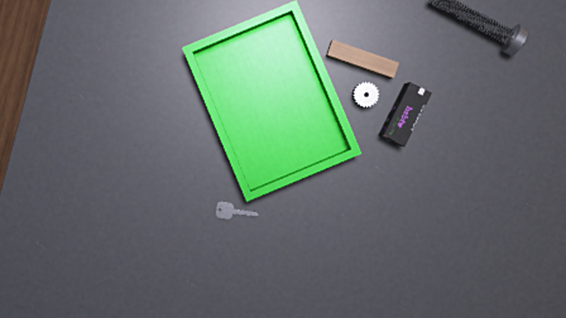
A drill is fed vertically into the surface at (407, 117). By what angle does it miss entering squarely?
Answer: 0 deg
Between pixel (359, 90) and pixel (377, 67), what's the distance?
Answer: 0.04 m
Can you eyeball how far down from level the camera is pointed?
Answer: 85 deg
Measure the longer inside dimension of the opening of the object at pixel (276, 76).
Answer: 0.18 m
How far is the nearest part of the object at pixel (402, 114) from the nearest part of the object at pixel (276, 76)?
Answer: 0.03 m
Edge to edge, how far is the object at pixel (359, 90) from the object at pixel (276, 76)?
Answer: 0.02 m
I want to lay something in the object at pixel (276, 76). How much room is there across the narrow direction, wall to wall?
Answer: 0.13 m
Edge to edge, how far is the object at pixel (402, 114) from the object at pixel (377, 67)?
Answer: 0.02 m
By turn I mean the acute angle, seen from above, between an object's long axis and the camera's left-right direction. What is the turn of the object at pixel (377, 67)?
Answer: 20 deg
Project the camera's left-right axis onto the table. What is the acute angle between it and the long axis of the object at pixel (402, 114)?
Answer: 62 deg
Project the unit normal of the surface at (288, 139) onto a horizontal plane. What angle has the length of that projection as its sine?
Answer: 0 deg
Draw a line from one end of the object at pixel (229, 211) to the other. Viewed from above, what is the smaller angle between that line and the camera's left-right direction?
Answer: 8 deg
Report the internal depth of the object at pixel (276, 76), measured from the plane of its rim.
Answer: 0.03 m
